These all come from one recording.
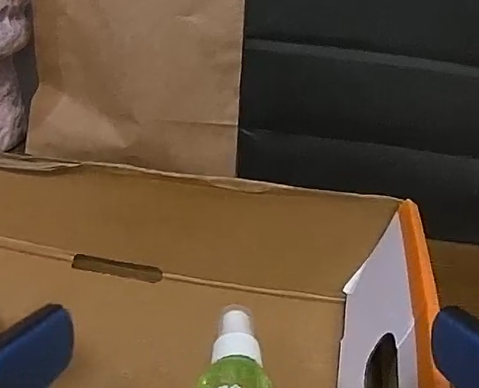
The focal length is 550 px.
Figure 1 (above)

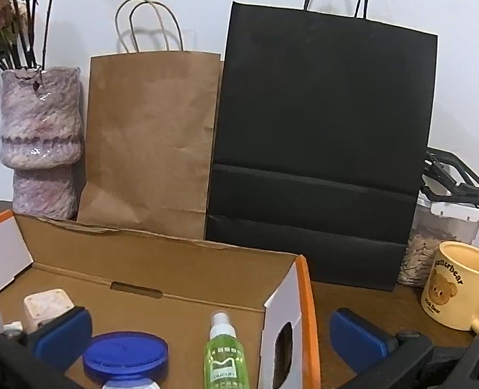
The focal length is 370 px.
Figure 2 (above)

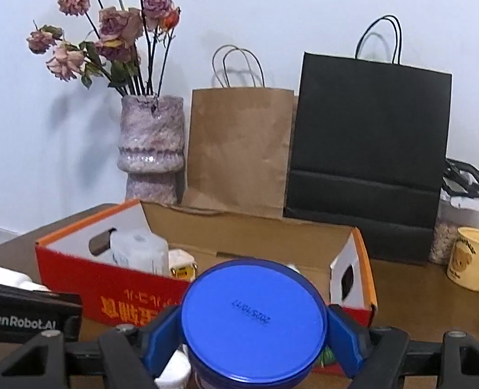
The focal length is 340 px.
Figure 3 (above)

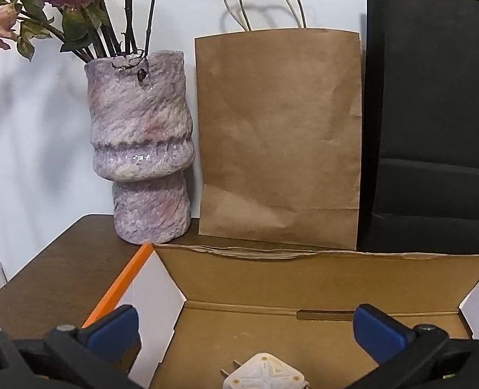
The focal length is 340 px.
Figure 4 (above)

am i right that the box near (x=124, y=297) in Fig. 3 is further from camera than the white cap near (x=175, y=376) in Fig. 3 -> Yes.
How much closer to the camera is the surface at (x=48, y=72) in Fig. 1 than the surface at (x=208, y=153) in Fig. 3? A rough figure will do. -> 18 cm.
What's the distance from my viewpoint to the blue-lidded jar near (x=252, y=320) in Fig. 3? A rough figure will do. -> 13 cm.
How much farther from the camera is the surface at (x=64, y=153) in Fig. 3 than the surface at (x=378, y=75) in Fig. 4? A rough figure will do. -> 51 cm.
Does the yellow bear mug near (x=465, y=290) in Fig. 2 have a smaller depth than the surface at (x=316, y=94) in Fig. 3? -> Yes.
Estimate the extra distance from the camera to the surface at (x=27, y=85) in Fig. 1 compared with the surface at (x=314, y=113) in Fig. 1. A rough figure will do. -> 15 cm.
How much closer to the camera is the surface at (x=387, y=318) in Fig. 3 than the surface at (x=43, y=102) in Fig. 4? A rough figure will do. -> 16 cm.
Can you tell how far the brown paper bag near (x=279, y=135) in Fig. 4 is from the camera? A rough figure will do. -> 40 cm.
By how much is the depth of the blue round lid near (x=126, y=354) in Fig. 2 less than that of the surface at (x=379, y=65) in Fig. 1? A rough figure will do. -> 11 cm.
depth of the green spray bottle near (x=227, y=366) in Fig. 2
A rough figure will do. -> 24 cm.
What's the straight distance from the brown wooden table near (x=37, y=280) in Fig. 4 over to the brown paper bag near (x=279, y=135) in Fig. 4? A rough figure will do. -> 35 cm.
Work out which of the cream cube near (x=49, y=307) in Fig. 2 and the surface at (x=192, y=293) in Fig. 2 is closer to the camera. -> The cream cube near (x=49, y=307) in Fig. 2.
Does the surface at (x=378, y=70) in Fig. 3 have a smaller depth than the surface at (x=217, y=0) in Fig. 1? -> No.
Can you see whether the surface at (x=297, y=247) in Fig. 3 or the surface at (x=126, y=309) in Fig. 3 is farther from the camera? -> The surface at (x=297, y=247) in Fig. 3.
